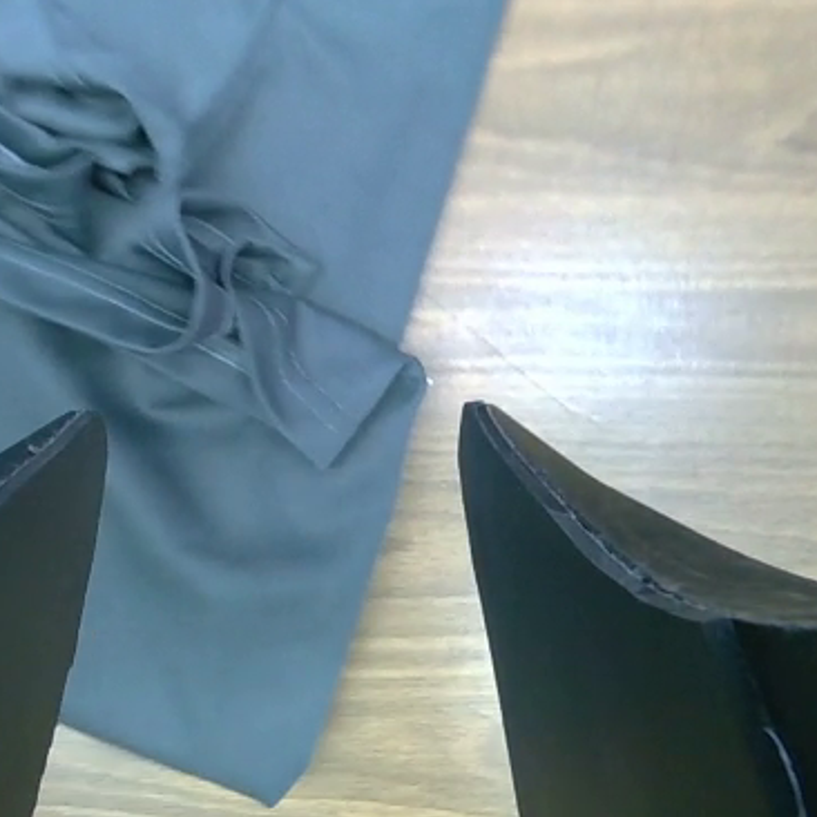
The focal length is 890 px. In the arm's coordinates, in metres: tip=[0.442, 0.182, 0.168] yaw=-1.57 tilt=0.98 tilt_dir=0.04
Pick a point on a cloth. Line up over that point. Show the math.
Cloth: pixel (135, 90)
Spot straight below the gripper: (321, 417)
Offset right in the image ≈ -0.061 m
Offset up in the image ≈ 0.110 m
Image right, in the arm's axes = (cos(yaw), sin(yaw)) = (cos(-1.57), sin(-1.57)) = (0.001, -1.000)
Image up, in the arm's axes = (-sin(yaw), cos(yaw)) = (1.000, 0.001)
Move = offset right · image right + offset up · image up = -0.061 · (0.001, -1.000) + 0.110 · (1.000, 0.001) = (0.110, 0.061) m
Target = tip + move = (0.442, 0.182) + (0.110, 0.061) = (0.552, 0.243) m
Length of the move = √(0.110² + 0.061²) = 0.126 m
Already lined up (within 0.02 m)? 0.126 ≥ 0.02, so no
